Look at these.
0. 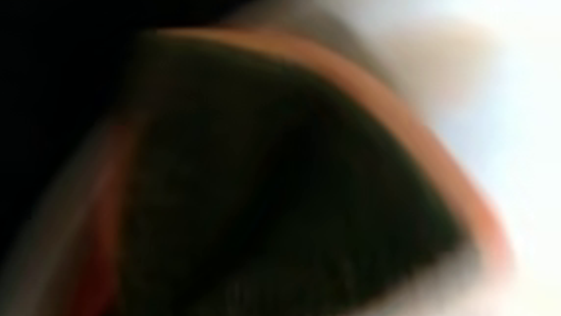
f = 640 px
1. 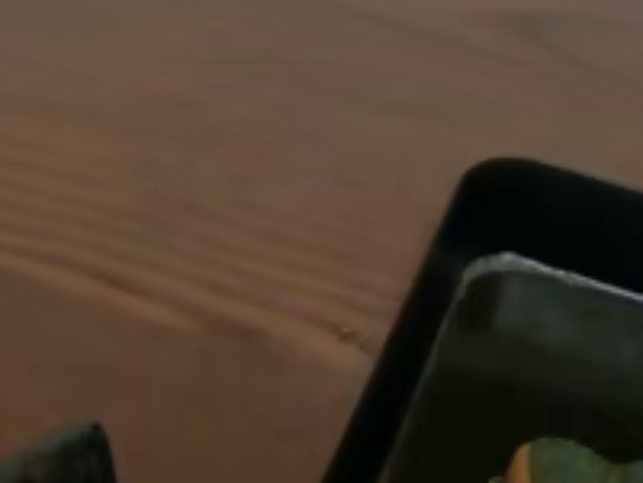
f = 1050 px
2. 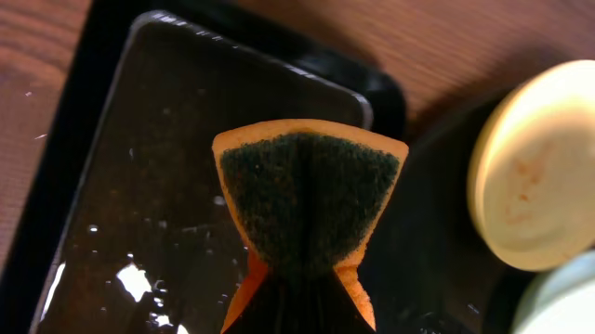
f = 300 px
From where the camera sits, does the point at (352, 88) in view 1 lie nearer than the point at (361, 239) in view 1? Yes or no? no
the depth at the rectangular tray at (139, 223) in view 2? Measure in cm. 19.0 cm
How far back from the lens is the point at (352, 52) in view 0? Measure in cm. 10.9 cm
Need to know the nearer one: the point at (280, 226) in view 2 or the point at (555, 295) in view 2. the point at (280, 226) in view 2
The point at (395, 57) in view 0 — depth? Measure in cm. 11.0 cm
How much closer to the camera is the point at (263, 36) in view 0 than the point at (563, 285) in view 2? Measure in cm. 18.7 cm
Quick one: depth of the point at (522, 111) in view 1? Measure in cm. 45.1 cm
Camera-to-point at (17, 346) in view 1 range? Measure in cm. 32.7 cm
